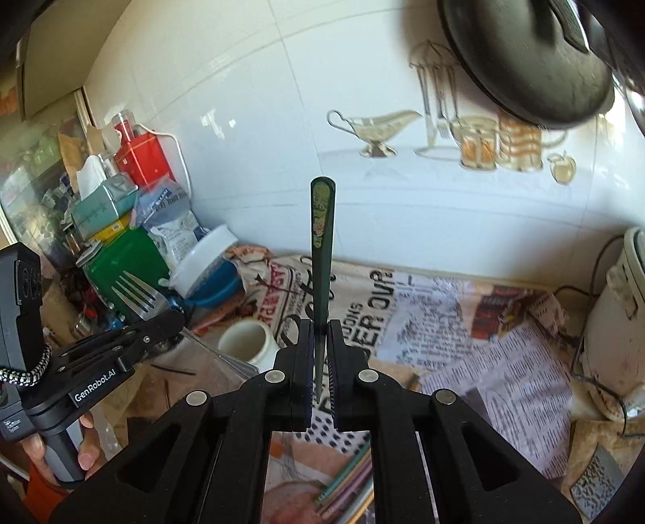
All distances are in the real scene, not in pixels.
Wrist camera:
* **distance the point at x=442, y=278 to the point at x=185, y=287:** 19.1 in
* **lens-to-point at x=348, y=231 distance:** 17.7 in
* **the point at x=398, y=300 z distance from camera:** 17.5 in
* **distance from camera to the point at x=376, y=264:** 18.4 in
* **est. distance the point at x=376, y=264 to the point at x=398, y=300:** 3.2 in
* **est. distance the point at x=424, y=389 to the point at x=348, y=231:** 11.7 in
* **the point at x=158, y=172 depth value:** 20.2 in
